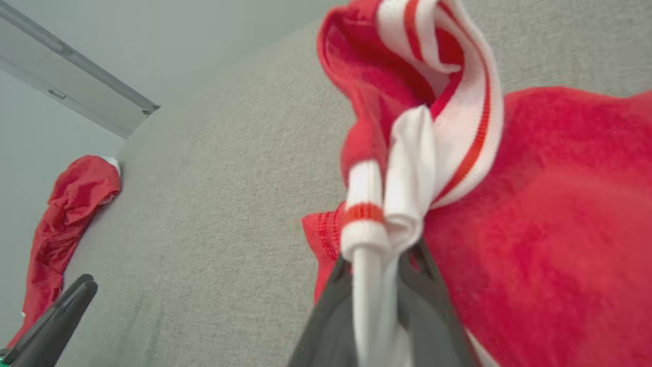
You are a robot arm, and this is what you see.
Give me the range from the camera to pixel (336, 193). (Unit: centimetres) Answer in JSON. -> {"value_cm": 22.8}
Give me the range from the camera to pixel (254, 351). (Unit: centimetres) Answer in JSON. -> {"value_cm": 21.1}
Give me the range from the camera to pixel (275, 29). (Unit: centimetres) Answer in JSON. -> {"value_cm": 78.9}
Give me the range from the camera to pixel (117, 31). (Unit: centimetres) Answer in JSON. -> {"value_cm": 92.6}
